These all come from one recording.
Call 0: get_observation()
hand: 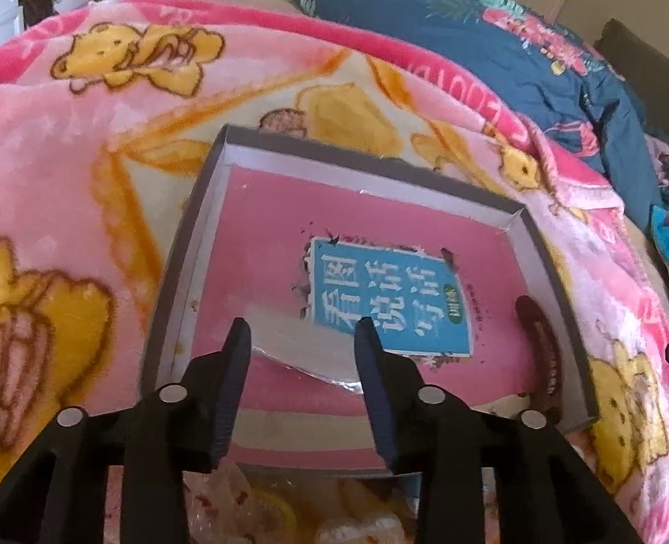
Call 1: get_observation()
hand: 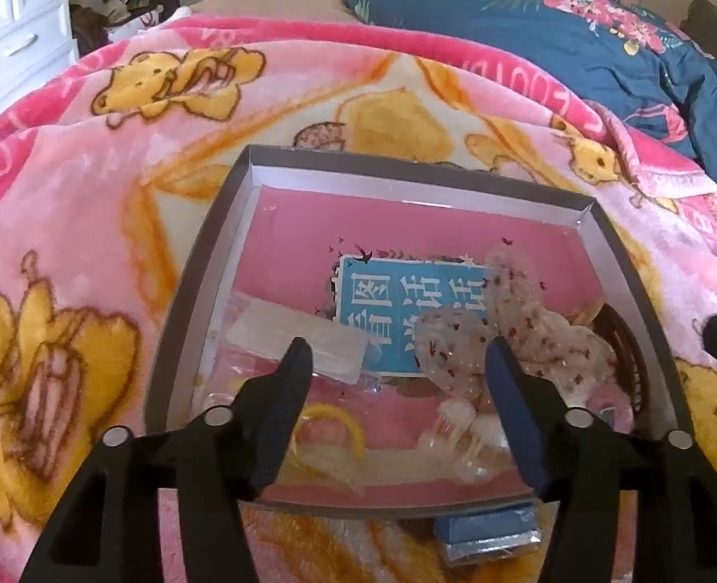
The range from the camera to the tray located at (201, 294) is 20.0 cm.
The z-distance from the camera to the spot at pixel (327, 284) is 23.6 cm.
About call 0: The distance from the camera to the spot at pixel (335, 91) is 40.4 cm.
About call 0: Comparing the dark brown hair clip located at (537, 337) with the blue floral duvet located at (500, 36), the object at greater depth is the blue floral duvet.
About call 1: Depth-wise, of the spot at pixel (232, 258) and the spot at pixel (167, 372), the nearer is the spot at pixel (167, 372).
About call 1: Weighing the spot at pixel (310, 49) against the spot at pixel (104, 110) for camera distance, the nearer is the spot at pixel (104, 110).
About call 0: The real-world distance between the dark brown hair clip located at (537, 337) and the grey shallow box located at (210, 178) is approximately 28.1 cm.
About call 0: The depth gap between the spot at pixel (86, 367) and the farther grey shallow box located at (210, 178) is 7.6 cm.
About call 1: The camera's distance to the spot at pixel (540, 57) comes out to 39.7 cm.
